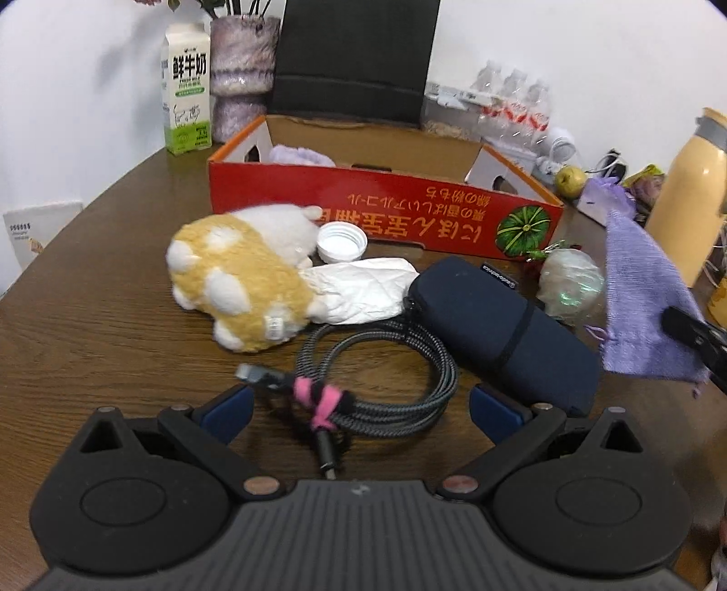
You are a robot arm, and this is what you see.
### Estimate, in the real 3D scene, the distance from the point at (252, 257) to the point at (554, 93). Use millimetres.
768 millimetres

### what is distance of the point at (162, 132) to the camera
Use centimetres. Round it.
58 centimetres

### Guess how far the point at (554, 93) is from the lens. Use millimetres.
561 millimetres

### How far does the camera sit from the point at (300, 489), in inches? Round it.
2 inches

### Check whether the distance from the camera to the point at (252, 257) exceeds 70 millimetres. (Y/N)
Y

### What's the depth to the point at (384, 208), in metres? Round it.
0.27 metres

